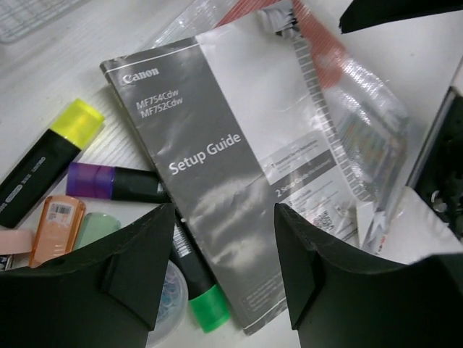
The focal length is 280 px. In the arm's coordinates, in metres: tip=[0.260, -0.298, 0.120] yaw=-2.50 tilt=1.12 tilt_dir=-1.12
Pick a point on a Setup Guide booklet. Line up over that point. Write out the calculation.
Setup Guide booklet: at (218, 145)
Going straight down, the gripper lands at: (186, 218)
Offset right in the picture ~ 0.026 m
Offset up in the picture ~ 0.063 m
Picture right, in the arm's axes = (cos(yaw), sin(yaw)) = (cos(-2.50), sin(-2.50)) = (-0.801, -0.598)
Picture up, in the arm's axes = (-sin(yaw), cos(yaw)) = (0.598, -0.801)
Move = offset right * picture right + offset up * picture up = 0.026 * (-0.801, -0.598) + 0.063 * (0.598, -0.801) = (0.017, -0.066) m
Goal = tip + move = (0.260, -0.298) + (0.017, -0.066) = (0.277, -0.364) m
Distance to move = sqrt(0.017**2 + (-0.066)**2) = 0.068 m
Lined up before moving (within 0.02 m)? 0.068 >= 0.02, so no
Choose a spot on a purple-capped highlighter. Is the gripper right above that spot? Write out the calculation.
Purple-capped highlighter: at (108, 181)
Going straight down, the gripper lands at: (186, 218)
Offset right in the picture ~ -0.061 m
Offset up in the picture ~ 0.027 m
Picture right, in the arm's axes = (cos(yaw), sin(yaw)) = (cos(-2.50), sin(-2.50)) = (-0.801, -0.598)
Picture up, in the arm's axes = (-sin(yaw), cos(yaw)) = (0.598, -0.801)
Move = offset right * picture right + offset up * picture up = -0.061 * (-0.801, -0.598) + 0.027 * (0.598, -0.801) = (0.065, 0.015) m
Goal = tip + move = (0.260, -0.298) + (0.065, 0.015) = (0.325, -0.283) m
Distance to move = sqrt(0.065**2 + 0.015**2) = 0.067 m
Lined up (within 0.02 m)? 0.067 >= 0.02, so no
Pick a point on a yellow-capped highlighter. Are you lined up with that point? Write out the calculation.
Yellow-capped highlighter: at (51, 152)
Going straight down, the gripper lands at: (186, 218)
Offset right in the picture ~ -0.102 m
Offset up in the picture ~ 0.046 m
Picture right, in the arm's axes = (cos(yaw), sin(yaw)) = (cos(-2.50), sin(-2.50)) = (-0.801, -0.598)
Picture up, in the arm's axes = (-sin(yaw), cos(yaw)) = (0.598, -0.801)
Move = offset right * picture right + offset up * picture up = -0.102 * (-0.801, -0.598) + 0.046 * (0.598, -0.801) = (0.109, 0.024) m
Goal = tip + move = (0.260, -0.298) + (0.109, 0.024) = (0.369, -0.274) m
Distance to move = sqrt(0.109**2 + 0.024**2) = 0.112 m
Lined up (within 0.02 m)? 0.112 >= 0.02, so no
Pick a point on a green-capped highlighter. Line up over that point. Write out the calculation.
Green-capped highlighter: at (200, 286)
Going straight down, the gripper lands at: (186, 218)
Offset right in the picture ~ 0.015 m
Offset up in the picture ~ -0.056 m
Picture right, in the arm's axes = (cos(yaw), sin(yaw)) = (cos(-2.50), sin(-2.50)) = (-0.801, -0.598)
Picture up, in the arm's axes = (-sin(yaw), cos(yaw)) = (0.598, -0.801)
Move = offset right * picture right + offset up * picture up = 0.015 * (-0.801, -0.598) + (-0.056) * (0.598, -0.801) = (-0.046, 0.036) m
Goal = tip + move = (0.260, -0.298) + (-0.046, 0.036) = (0.214, -0.262) m
Distance to move = sqrt((-0.046)**2 + 0.036**2) = 0.058 m
Lined up before moving (within 0.02 m)? 0.058 >= 0.02, so no
